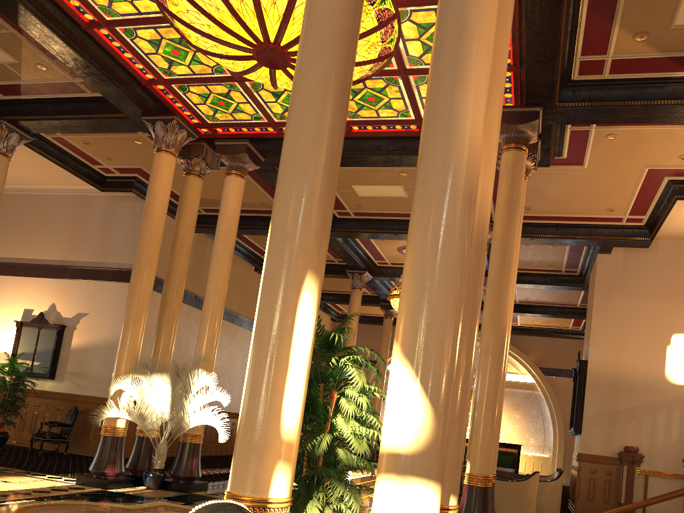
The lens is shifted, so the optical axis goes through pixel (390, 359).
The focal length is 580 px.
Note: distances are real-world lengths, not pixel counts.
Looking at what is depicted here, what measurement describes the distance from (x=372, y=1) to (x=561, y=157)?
458 centimetres

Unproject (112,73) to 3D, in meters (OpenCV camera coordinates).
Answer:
(-4.08, -4.18, 8.48)

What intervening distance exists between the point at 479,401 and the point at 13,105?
31.3ft

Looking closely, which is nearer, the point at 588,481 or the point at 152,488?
the point at 152,488

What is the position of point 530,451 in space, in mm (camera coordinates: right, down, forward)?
(5865, 3753, 23718)

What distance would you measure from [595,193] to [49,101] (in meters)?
9.79

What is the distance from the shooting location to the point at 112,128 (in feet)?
32.7

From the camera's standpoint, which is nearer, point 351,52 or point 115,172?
point 351,52

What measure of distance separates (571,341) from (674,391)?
1169cm

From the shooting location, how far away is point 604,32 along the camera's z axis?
6.77 meters

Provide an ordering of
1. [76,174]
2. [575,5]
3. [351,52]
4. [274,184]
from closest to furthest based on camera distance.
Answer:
[351,52] < [575,5] < [274,184] < [76,174]

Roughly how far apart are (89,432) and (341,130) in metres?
11.9

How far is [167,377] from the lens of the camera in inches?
388

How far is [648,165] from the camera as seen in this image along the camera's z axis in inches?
382

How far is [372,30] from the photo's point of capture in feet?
22.1

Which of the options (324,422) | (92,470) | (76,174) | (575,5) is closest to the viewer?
(324,422)

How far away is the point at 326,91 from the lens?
332 centimetres

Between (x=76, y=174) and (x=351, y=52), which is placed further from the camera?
(x=76, y=174)

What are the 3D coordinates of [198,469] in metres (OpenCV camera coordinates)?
(-3.05, 1.79, 9.46)

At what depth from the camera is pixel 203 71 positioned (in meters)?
8.47

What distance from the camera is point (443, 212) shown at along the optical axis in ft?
9.91

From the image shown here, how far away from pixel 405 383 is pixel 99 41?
310 inches

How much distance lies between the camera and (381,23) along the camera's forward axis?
6710 millimetres
